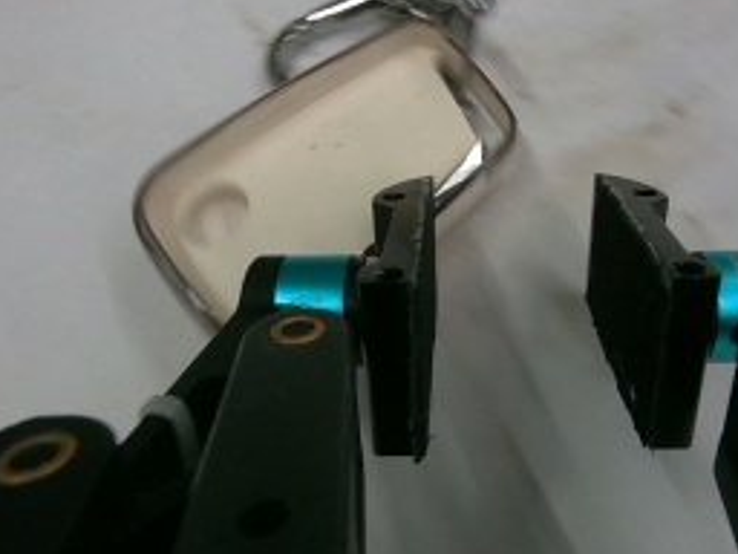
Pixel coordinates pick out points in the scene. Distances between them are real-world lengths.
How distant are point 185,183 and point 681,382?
3.87 inches

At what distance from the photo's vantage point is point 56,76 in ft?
0.491

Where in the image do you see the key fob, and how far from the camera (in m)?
(318, 171), 0.124 m

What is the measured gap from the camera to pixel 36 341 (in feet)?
0.401

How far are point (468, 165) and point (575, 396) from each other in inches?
1.90

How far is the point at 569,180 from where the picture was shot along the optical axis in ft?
0.381

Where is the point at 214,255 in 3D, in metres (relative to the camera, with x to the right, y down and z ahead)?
(-0.028, -0.004, 0.122)

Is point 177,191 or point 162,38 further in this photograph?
point 162,38

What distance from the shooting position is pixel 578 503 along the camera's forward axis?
9.3 cm

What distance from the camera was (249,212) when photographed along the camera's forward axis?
124 millimetres

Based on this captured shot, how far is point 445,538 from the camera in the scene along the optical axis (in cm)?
9.5

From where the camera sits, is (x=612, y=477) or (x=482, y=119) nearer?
(x=612, y=477)

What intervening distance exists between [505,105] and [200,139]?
63 millimetres

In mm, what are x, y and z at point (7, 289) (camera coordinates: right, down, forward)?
(-67, 2, 128)

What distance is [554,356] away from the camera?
0.339ft

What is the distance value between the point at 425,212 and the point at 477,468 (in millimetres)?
41

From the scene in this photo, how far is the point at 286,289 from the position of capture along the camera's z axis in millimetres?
87

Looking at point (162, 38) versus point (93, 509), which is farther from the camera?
point (162, 38)
